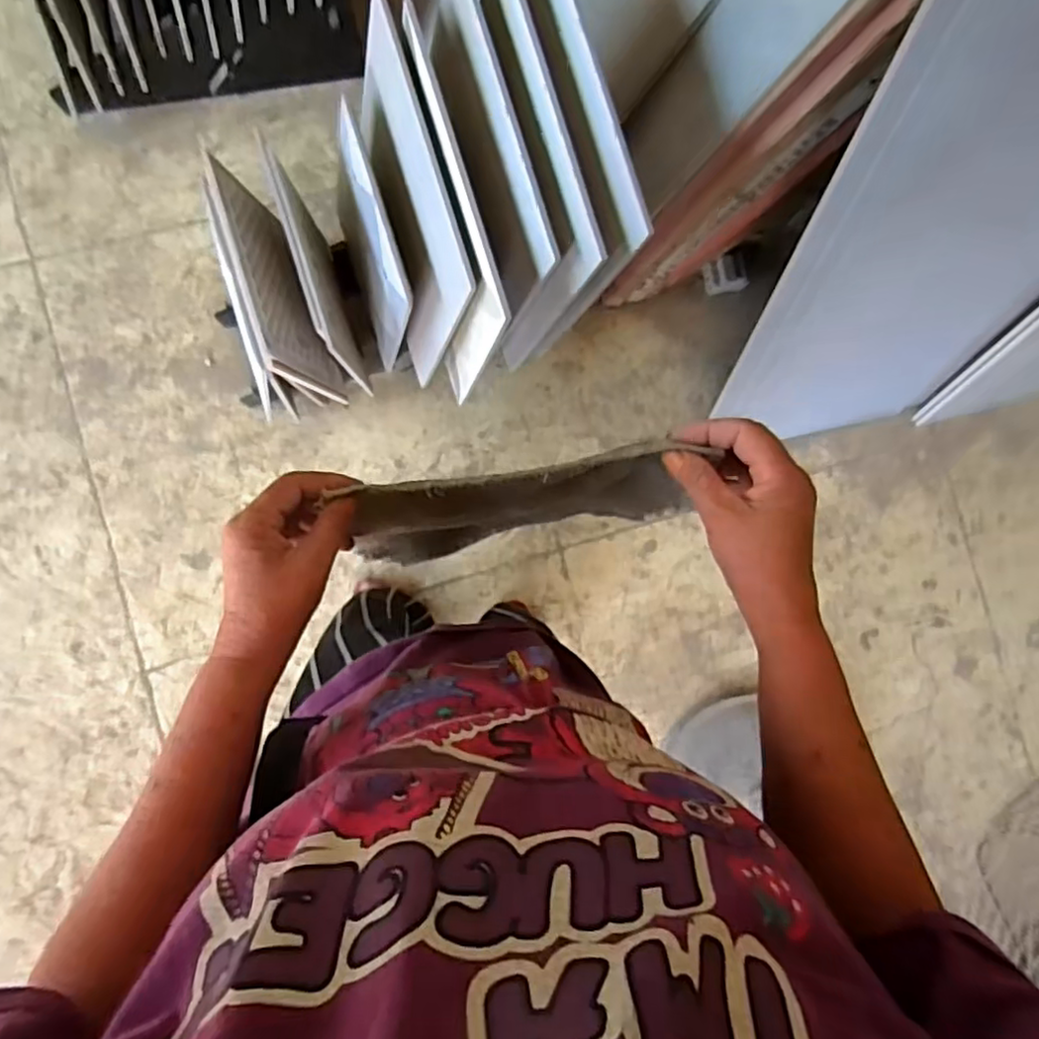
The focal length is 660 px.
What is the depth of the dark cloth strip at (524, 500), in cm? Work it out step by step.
Edge pixels: (355, 519), (721, 463)
True size ~ 32.0 cm
Size in pixels = sqrt((721 - 355)**2 + (519 - 463)**2) = 370 px
Depth = focal length * true size / size in pixels = 660 * 32.0 / 370 = 57.1 cm
